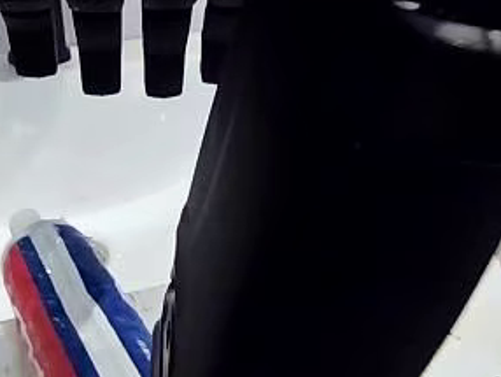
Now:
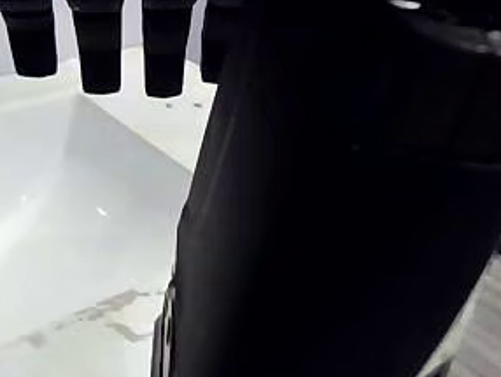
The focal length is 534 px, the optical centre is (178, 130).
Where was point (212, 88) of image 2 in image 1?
hidden
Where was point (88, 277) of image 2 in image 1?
hidden
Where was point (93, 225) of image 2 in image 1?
hidden
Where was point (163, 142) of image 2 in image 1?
hidden
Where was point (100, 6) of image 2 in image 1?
on the gripper
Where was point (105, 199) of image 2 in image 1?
hidden
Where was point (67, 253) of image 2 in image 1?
hidden
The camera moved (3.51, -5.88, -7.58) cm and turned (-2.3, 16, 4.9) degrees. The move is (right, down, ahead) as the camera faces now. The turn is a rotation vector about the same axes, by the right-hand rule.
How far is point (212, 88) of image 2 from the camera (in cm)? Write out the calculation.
In image 1: hidden, so can't triangulate
Depth ≈ 61.5 cm
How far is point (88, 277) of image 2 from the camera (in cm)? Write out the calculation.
In image 1: hidden, so can't triangulate
Depth ≈ 50.6 cm
